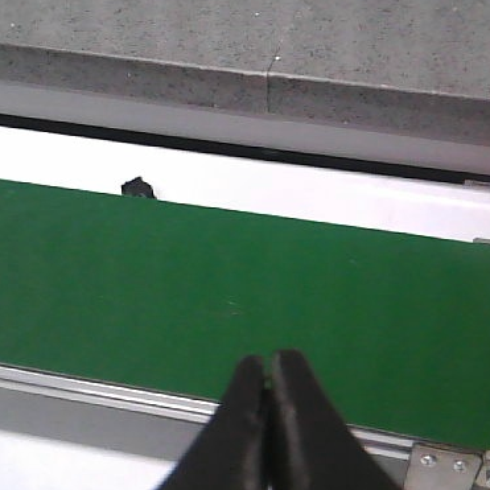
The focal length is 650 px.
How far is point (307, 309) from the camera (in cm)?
37.6
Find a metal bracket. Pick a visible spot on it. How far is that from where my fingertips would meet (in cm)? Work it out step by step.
Where the fingertips would meet: pixel (284, 404), depth ≈ 11.7 cm
Metal bracket: pixel (440, 472), depth ≈ 32.4 cm
Forward = object depth − fingertip depth = 32.4 − 11.7 = 20.7 cm
Right of the fingertips ≈ 8.2 cm
Down from the fingertips ≈ 9.0 cm
Distance = √(forward² + right² + down²) = √(20.7² + 8.2² + 9.0²) = 24.0 cm
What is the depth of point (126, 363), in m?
0.35
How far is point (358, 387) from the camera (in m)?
0.34
